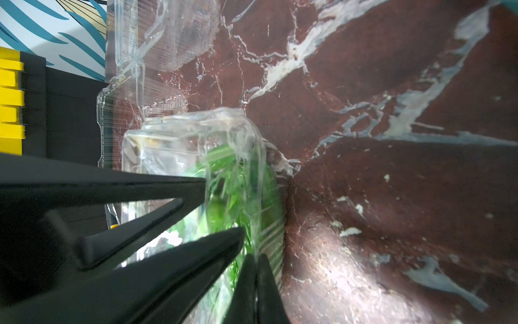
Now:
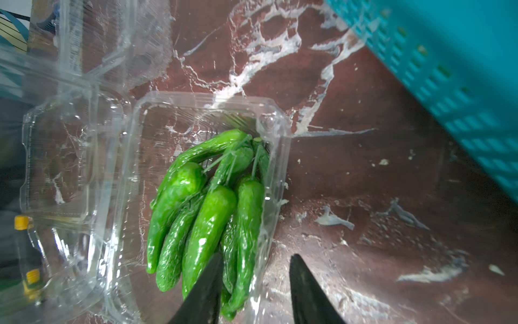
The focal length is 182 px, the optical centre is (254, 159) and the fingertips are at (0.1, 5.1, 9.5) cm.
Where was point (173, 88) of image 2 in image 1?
[219, 64]
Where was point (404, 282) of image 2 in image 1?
out of view
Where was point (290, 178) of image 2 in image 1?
[369, 200]
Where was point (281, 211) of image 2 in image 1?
[348, 243]
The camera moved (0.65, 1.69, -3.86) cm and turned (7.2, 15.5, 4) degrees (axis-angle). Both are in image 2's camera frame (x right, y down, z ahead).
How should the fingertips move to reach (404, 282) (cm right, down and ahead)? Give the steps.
Match in image 1: out of view, so can't triangulate
Depth: about 11.6 cm
Right of the camera: about 9.6 cm
Down from the camera: about 7.3 cm
Offset = (right, down, depth) - fingertips = (9.6, 7.3, 11.6) - (0.1, 5.1, 9.5) = (9.5, 2.2, 2.1) cm
Between the fingers? no
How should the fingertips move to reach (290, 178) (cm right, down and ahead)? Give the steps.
Match in image 1: (369, 200)
Lens distortion: small
With the camera's turn undone = (369, 200) rotated by (-7.2, -15.5, -4) degrees = (314, 212)
Shift in y = 212 - 178 = 34 px
Pixels from centre = 212 - 159 = 53 px
Depth = (focal length * move down - pixels from centre * move ahead) / shift = (182 * 1.69 - 53 * (-3.86)) / 34 = (307.58 - (-204.58)) / 34 = 512.16 / 34 = 15.1 cm
Right of the camera: about 3.0 cm
Down from the camera: about 1.4 cm
Offset = (right, down, depth) - fingertips = (3.0, 1.4, 15.1) - (0.1, 5.1, 9.5) = (2.9, -3.7, 5.6) cm
Between the fingers? no
